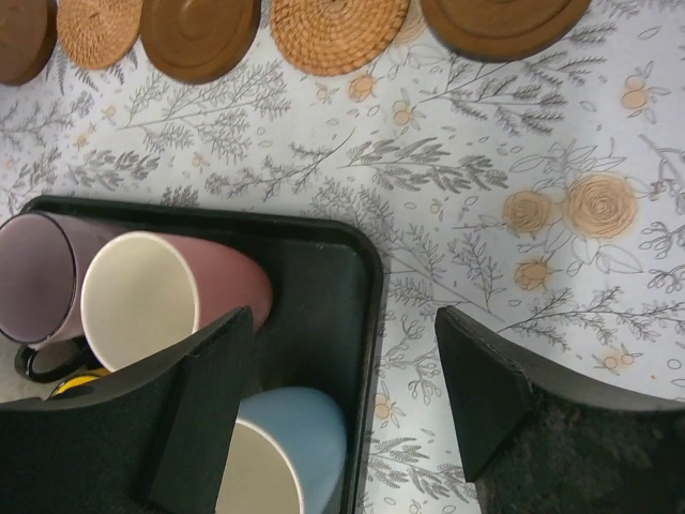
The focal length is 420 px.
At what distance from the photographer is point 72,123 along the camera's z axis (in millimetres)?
385

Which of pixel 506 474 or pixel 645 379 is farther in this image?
pixel 645 379

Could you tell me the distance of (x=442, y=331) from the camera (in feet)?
0.46

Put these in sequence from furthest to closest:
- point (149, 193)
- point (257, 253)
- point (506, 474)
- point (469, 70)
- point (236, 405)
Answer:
point (149, 193) > point (257, 253) > point (469, 70) > point (236, 405) > point (506, 474)

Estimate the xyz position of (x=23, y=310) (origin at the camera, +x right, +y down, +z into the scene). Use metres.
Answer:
(-0.235, 0.035, 0.301)

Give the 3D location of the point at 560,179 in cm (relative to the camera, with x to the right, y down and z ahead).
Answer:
(13.2, -5.1, 25.6)

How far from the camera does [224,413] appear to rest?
11.3 centimetres

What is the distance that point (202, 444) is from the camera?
97 millimetres

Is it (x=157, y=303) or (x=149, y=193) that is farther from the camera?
(x=149, y=193)

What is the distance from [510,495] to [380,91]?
0.879ft

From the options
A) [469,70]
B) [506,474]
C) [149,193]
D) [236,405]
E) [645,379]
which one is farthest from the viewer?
[149,193]

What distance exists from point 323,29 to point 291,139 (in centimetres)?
8.2

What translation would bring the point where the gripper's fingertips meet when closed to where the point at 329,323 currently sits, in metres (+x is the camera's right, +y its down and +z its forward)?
(-0.012, 0.026, 0.150)

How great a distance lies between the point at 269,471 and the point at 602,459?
0.702 ft

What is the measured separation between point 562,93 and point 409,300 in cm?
16.1

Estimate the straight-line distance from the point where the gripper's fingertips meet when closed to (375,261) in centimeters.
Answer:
12.1

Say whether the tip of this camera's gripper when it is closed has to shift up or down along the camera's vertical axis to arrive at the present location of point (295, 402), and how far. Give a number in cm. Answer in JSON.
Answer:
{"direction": "down", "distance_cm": 6.4}

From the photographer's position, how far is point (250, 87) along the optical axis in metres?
0.33

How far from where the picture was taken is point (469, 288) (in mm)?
271

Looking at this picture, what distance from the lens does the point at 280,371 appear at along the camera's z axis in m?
0.31

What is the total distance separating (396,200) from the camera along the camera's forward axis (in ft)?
0.94

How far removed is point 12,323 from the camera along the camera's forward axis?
289 mm

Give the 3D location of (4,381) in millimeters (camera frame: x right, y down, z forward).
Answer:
(-246, 86, 299)

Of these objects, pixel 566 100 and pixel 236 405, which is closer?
pixel 236 405

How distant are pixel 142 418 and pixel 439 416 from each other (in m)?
0.24

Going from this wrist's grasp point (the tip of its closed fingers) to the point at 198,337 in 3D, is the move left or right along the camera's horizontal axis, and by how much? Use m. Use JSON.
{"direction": "left", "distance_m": 0.038}

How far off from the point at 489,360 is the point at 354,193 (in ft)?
0.71
